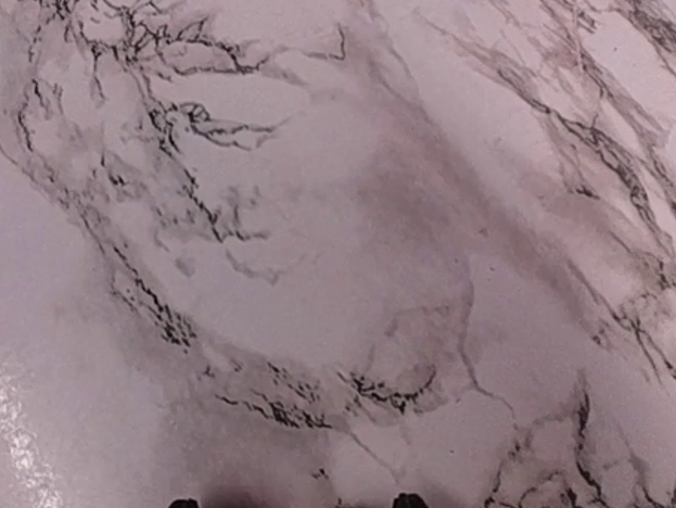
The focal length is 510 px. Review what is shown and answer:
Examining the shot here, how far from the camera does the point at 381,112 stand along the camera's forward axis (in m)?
0.142

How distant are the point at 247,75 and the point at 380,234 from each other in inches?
2.46

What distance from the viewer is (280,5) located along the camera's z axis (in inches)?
6.22

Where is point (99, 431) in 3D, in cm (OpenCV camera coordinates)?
(-5.2, 3.9, 9.9)

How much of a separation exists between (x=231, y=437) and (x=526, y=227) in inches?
3.58

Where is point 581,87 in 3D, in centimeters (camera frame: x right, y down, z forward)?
(8.4, -5.7, 15.8)

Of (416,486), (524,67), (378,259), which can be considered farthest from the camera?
(524,67)

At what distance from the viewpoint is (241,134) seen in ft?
0.440

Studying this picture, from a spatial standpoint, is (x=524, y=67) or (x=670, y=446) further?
(x=524, y=67)

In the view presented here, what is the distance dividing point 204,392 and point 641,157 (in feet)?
0.490

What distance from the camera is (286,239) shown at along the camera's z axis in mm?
123

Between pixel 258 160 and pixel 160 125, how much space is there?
30 mm

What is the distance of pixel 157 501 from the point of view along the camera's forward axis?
9.5 centimetres

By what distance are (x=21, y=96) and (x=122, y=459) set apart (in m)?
0.114

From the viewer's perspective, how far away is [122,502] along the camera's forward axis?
3.70 inches

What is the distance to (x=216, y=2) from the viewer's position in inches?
6.15

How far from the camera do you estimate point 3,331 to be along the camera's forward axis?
0.105 metres

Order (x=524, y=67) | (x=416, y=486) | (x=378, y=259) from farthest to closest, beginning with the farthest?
(x=524, y=67) → (x=378, y=259) → (x=416, y=486)

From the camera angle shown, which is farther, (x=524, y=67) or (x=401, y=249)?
(x=524, y=67)

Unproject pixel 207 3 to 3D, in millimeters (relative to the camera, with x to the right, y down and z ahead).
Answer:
(-42, -85, 156)

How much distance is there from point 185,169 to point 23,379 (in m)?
0.067

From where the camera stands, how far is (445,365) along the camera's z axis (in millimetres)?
114
